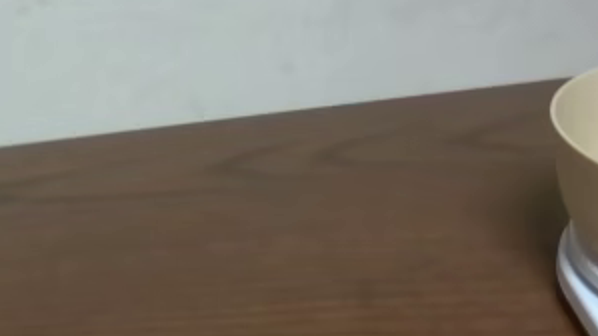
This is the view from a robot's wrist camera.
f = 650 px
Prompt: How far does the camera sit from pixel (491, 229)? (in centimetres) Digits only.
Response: 41.5

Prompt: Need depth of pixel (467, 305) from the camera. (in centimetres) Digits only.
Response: 35.3

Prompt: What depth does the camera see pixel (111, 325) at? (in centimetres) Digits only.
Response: 36.6

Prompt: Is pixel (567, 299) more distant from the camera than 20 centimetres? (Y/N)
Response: Y

